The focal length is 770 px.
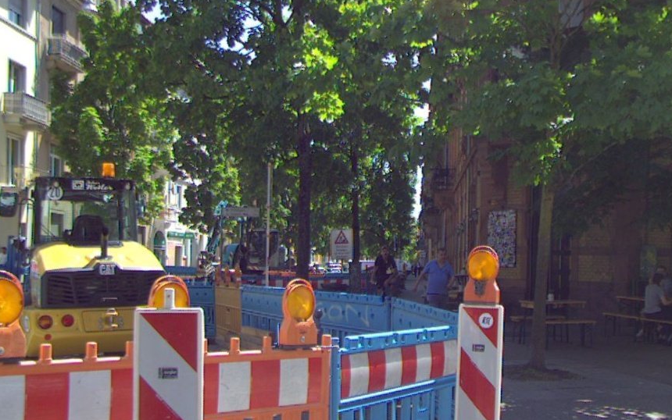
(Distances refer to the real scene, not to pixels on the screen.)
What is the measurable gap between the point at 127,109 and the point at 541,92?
2855 cm

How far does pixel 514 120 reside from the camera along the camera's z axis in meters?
9.56

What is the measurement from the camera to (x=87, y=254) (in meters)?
8.77

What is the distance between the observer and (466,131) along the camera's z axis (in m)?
11.3

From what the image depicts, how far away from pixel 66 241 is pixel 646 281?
13501mm

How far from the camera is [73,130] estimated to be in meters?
33.2

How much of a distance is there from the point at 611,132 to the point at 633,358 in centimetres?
350

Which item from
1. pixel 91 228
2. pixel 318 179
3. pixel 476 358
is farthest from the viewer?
pixel 318 179

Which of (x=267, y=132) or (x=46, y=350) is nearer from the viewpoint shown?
(x=46, y=350)

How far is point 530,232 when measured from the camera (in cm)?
1954

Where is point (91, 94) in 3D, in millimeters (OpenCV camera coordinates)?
(-11410, -5139, 36119)

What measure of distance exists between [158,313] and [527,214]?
12.8 m

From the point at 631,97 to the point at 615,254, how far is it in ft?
34.6

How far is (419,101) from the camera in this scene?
10479mm

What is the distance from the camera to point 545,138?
11079 mm

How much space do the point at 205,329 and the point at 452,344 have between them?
243 centimetres

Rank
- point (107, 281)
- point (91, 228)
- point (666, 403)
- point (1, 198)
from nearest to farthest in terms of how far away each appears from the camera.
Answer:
point (666, 403), point (107, 281), point (91, 228), point (1, 198)

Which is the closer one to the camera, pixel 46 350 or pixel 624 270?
pixel 46 350

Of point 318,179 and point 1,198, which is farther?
point 1,198

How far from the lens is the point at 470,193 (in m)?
27.6

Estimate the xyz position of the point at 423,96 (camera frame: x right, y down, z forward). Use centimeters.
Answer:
(117, -145, 1052)

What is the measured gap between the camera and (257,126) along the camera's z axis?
2129 cm

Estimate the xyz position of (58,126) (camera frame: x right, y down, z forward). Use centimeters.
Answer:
(-1205, -345, 3365)
